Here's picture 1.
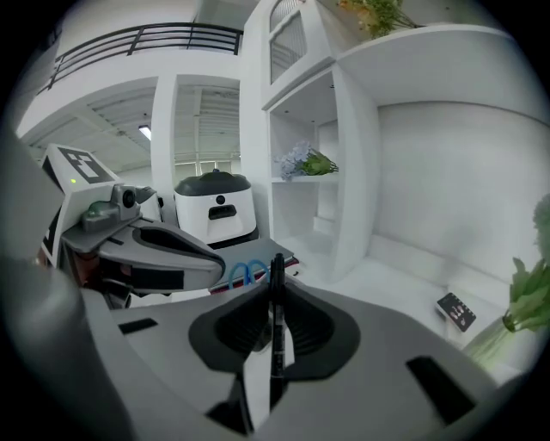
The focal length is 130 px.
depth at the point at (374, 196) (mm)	322
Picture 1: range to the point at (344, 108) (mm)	181
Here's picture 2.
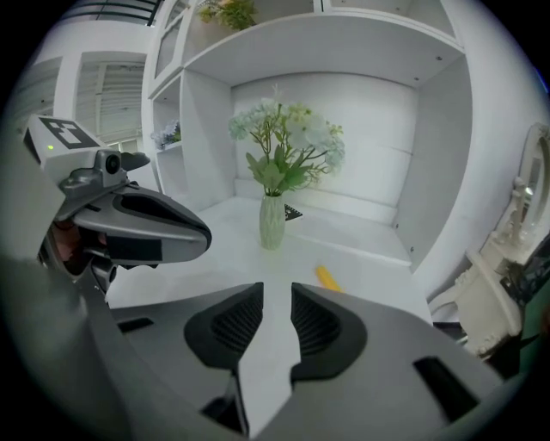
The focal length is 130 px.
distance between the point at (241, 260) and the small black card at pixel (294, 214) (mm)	215
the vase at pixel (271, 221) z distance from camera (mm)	247
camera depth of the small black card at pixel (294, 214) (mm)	401
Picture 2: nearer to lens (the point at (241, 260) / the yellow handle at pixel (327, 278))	yellow handle at pixel (327, 278)
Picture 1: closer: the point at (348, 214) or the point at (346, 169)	point at (346, 169)
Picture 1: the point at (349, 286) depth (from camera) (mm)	283
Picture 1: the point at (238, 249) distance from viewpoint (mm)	367
